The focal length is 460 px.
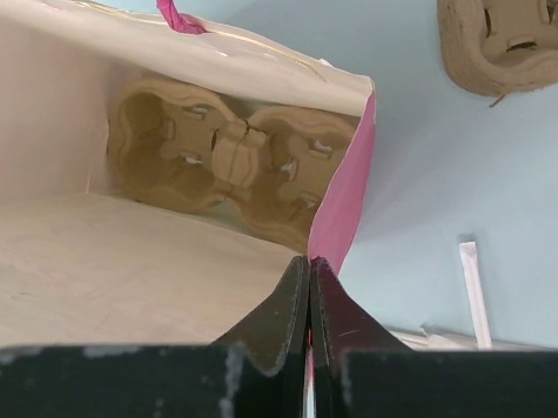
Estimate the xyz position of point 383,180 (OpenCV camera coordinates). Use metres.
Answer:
(0.092, -0.025, 0.397)

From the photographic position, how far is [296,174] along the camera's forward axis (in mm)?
383

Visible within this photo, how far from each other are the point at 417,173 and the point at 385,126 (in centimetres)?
4.9

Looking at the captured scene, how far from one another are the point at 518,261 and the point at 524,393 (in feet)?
1.339

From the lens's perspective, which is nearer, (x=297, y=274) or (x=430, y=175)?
(x=297, y=274)

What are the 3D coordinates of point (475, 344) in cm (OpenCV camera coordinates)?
(17.5, 12.1, 39.4)

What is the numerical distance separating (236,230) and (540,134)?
0.276 metres

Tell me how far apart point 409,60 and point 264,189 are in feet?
0.540

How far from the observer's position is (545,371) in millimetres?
32

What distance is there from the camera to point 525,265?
387 millimetres

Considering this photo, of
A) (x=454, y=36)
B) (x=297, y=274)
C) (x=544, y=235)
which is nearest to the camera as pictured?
(x=297, y=274)

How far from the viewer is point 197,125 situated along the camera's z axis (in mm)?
396

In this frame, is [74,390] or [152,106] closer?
[74,390]

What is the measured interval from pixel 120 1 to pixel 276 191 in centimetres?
21.6

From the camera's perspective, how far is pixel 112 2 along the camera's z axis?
41.1 centimetres

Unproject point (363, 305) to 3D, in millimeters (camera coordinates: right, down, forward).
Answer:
(77, 88, 411)

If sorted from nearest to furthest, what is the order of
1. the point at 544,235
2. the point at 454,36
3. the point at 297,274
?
1. the point at 297,274
2. the point at 454,36
3. the point at 544,235

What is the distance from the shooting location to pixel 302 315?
0.095 meters

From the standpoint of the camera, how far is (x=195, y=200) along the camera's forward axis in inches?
15.69

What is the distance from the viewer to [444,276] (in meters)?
0.398

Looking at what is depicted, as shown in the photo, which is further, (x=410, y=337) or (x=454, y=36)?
(x=410, y=337)

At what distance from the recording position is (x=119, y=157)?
396 mm

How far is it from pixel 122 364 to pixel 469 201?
1.299 ft
